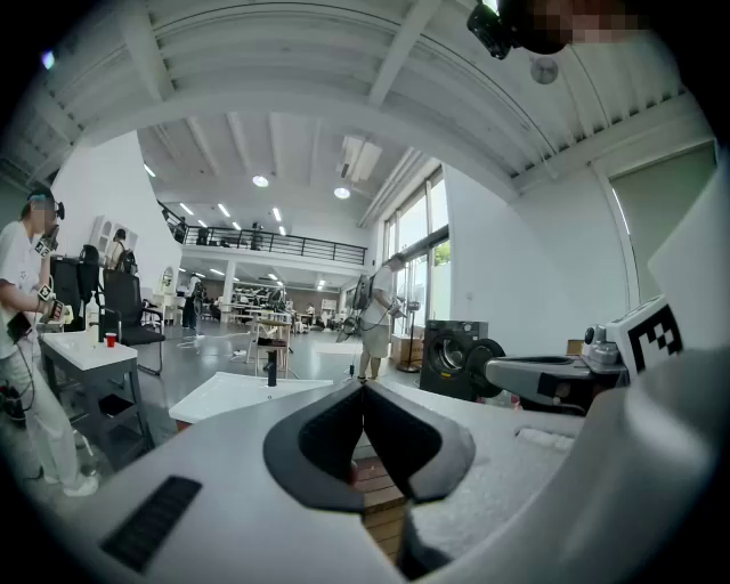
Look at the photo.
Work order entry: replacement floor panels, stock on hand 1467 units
How long would a straight line from the faucet at pixel 270,367 to the surface at 323,269 be? 5.59 metres
Estimate the distance between the camera and the surface at 495,291. 1.91 metres
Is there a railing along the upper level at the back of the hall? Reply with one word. Yes
So how far away from us is the surface at 323,269 in this picture? 6.06 metres
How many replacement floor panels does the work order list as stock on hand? The work order lists 1467 units on hand.
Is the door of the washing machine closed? No, the washing machine's door is open.
How far is the faucet at pixel 270,367 from me, looking through this camera? 0.69 metres
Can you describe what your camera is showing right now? A fisheye view past a dark gripper shows a large, bright indoor hall with several people, a white sink with a black faucet, a black front-loading washing machine, and a railed upper level in the back.
